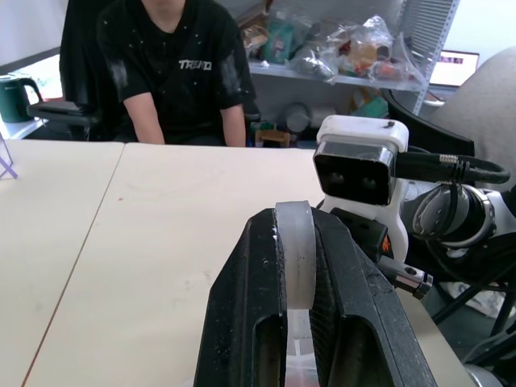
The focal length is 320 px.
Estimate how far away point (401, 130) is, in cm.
16.0
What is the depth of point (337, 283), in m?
0.065
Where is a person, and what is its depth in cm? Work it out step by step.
Location: (173, 73)
Edges: (110, 73), (250, 73)
Size in the image = 250 - 110 = 140 px
True size ~ 39.6 cm
Depth = focal length * true size / size in the image = 320 * 39.6 / 140 = 90.5 cm
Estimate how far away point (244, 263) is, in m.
0.071
